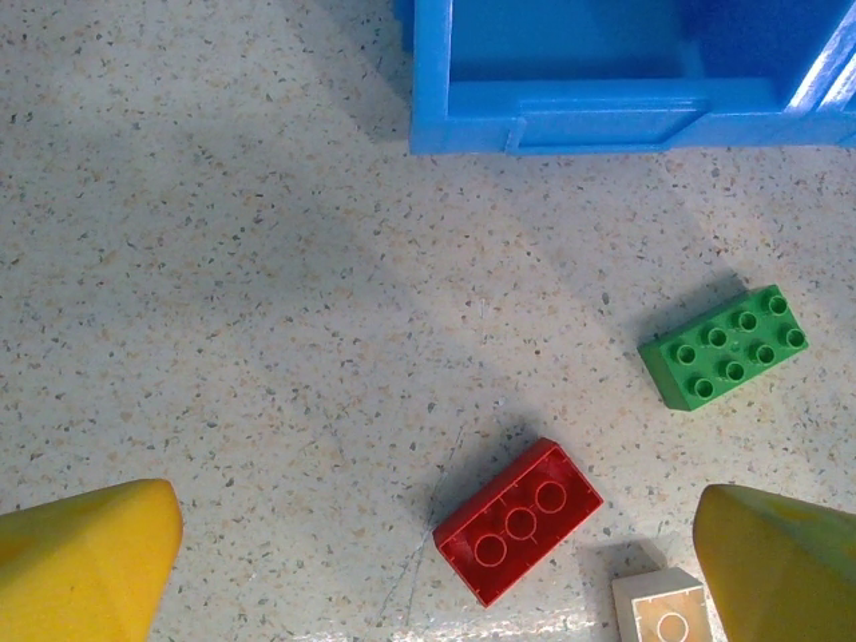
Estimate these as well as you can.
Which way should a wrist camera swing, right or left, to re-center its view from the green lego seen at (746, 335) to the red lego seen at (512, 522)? Left.
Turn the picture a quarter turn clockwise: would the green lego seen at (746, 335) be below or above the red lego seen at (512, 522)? Below.
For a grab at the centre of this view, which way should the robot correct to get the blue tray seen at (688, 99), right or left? Right.
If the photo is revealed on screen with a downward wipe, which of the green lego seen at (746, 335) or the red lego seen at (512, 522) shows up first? The green lego.
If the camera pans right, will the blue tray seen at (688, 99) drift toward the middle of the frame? Yes.
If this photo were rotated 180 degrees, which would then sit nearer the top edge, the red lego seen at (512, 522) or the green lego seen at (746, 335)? The red lego.
